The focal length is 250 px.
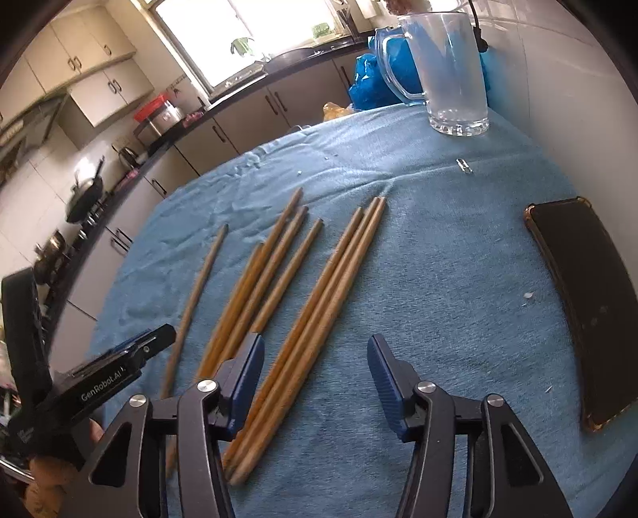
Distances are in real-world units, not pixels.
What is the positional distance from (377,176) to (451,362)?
0.175m

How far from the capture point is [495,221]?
0.459 feet

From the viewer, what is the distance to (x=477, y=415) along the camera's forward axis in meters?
0.061

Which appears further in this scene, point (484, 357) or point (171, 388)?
point (171, 388)

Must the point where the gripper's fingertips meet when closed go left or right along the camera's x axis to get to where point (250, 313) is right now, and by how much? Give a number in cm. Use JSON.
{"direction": "left", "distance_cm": 5.0}

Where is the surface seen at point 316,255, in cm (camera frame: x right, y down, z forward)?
(0.1, -1.5, 19.0)

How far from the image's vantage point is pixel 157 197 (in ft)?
3.625

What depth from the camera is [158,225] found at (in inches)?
15.82

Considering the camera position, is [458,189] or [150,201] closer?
[458,189]

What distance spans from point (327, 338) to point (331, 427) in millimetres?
55

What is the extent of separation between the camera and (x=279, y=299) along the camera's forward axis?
0.178 metres

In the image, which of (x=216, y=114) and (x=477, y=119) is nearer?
(x=477, y=119)

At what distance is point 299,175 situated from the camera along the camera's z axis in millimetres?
271

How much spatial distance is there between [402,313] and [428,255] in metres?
0.045

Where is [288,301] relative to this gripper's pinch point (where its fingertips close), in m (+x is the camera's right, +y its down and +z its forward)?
(-0.020, -0.018, 0.047)

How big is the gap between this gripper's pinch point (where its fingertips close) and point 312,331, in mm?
23

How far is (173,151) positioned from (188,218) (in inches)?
51.63

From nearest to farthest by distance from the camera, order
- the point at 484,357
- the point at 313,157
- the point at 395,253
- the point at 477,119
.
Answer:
the point at 484,357 → the point at 395,253 → the point at 477,119 → the point at 313,157

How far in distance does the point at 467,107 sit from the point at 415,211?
0.540 feet

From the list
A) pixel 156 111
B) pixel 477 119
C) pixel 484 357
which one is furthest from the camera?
pixel 156 111

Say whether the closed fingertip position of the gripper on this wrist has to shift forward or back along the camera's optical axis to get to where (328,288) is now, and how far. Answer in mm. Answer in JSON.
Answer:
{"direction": "forward", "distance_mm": 34}

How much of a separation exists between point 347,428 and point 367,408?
16 millimetres

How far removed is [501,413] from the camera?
5.4 centimetres

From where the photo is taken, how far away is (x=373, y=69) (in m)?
0.397

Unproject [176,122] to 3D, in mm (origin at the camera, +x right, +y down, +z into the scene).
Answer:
(-876, -978, 1154)

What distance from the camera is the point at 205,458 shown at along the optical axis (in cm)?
4.5

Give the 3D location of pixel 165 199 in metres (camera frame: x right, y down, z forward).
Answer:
(-0.345, -0.176, 0.475)
